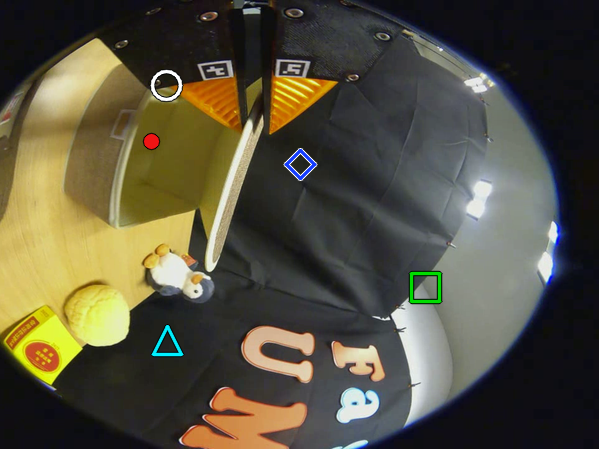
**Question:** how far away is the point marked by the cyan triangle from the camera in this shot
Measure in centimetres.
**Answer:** 46.4cm.

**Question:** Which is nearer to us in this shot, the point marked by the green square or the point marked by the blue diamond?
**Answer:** The point marked by the blue diamond.

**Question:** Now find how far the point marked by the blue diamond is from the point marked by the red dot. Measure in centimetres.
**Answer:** 67.9cm.

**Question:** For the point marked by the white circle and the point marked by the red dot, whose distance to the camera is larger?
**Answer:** The point marked by the red dot.

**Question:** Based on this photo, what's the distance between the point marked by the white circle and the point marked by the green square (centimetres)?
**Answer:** 248.3cm.

